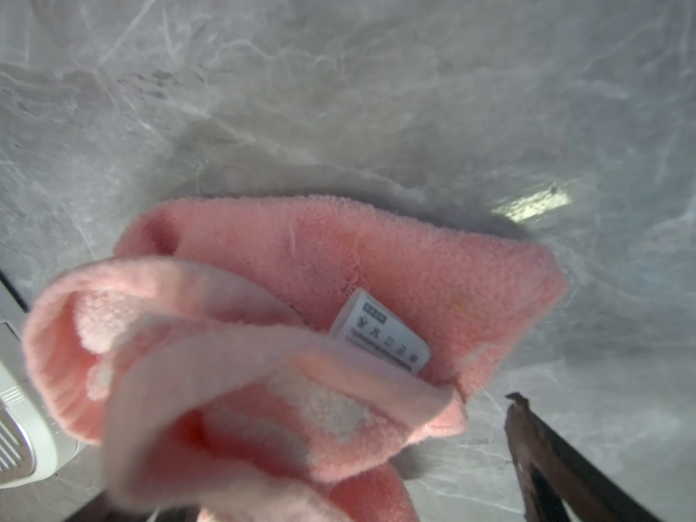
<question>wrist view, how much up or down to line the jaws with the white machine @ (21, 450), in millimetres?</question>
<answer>down 78</answer>
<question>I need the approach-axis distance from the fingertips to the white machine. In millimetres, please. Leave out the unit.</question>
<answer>37</answer>
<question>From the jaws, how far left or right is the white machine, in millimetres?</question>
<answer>left 193</answer>
